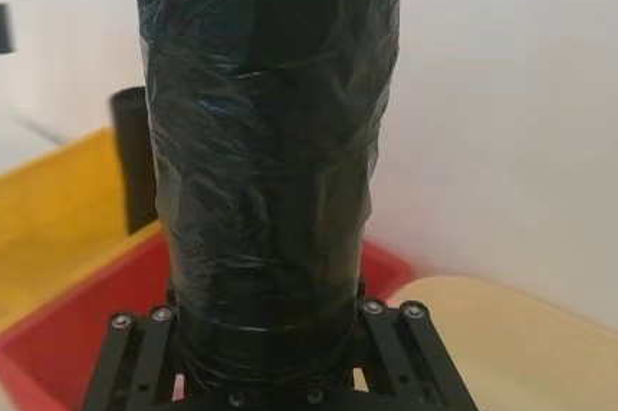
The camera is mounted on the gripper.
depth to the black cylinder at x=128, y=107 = 17 inches
